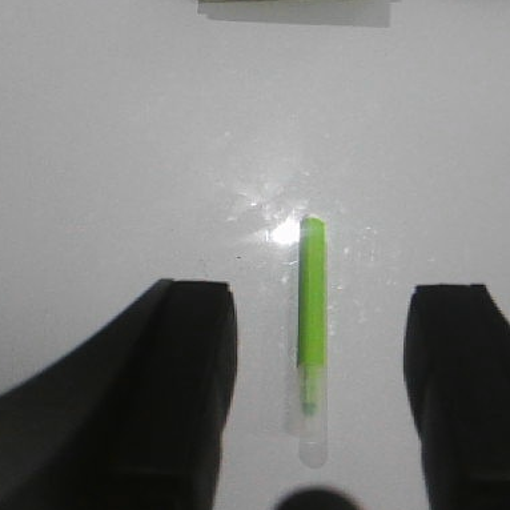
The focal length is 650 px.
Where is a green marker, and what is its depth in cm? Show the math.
Position in the image: (313, 237)
Edges: (311, 216), (311, 464)
Size in the image = 464 - 216 = 248 px
Actual size ≈ 14.1 cm
Depth = focal length × actual size / size in the image = 650 × 14.1 / 248 = 37.0 cm
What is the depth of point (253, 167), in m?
0.451
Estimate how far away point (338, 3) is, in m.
0.542
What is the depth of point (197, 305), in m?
0.107
